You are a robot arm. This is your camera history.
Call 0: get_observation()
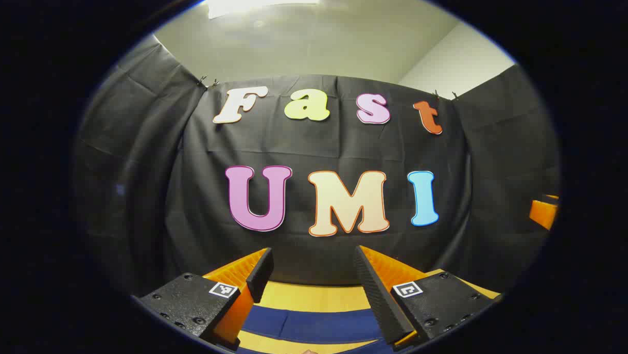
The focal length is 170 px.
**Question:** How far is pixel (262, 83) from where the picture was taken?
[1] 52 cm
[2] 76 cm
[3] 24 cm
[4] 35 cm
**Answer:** [2]

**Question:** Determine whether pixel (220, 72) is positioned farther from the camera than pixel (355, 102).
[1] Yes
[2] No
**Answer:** [1]

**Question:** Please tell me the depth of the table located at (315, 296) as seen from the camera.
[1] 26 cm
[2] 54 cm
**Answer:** [2]

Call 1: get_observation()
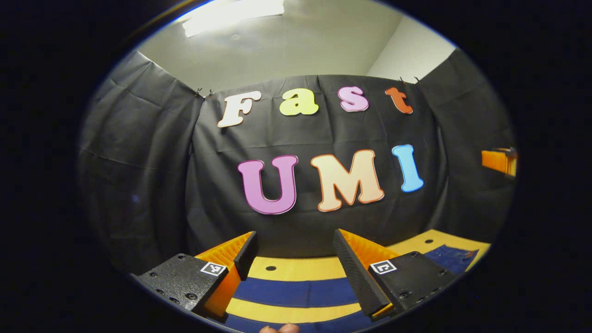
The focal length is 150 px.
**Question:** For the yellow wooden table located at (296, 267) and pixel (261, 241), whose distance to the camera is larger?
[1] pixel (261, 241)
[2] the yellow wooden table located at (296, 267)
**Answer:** [1]

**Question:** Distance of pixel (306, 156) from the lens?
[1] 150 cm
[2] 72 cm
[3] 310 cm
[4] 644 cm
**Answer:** [2]

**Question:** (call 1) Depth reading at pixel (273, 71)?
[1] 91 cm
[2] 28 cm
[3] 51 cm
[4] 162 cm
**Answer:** [4]

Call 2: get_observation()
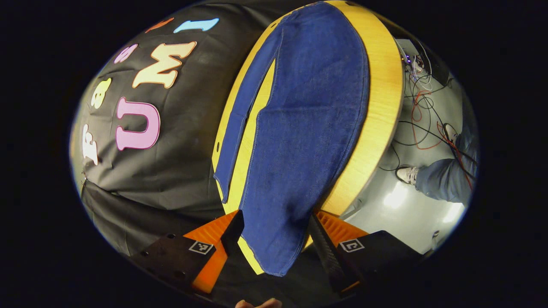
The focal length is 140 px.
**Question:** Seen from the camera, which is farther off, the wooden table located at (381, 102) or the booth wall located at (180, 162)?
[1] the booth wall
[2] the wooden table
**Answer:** [1]

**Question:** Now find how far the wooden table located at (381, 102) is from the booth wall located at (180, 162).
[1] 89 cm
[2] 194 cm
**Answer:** [1]

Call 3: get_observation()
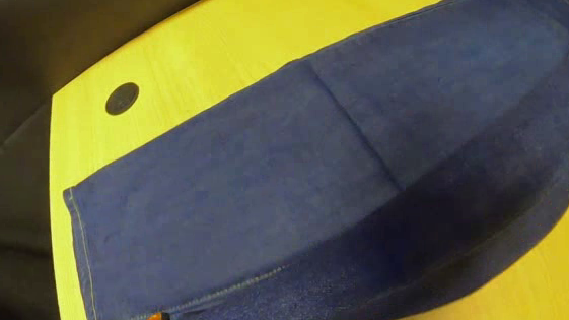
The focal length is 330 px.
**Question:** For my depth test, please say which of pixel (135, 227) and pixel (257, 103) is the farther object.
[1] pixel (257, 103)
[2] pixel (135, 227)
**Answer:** [1]

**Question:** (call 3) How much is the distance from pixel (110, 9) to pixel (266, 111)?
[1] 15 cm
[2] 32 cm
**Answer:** [2]

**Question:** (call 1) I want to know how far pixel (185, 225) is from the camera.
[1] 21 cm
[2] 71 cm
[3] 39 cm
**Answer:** [2]

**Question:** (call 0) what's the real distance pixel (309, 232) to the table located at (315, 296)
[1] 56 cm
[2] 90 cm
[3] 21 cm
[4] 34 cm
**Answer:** [4]

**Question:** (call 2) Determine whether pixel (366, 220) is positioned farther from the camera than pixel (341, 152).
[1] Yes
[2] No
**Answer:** [1]

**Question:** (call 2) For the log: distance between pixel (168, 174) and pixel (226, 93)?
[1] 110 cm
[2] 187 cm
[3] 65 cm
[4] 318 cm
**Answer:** [3]

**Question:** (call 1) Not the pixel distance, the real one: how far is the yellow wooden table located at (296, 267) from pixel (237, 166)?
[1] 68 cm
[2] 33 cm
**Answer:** [1]

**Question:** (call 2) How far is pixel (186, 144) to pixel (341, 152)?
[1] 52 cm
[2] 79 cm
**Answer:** [2]

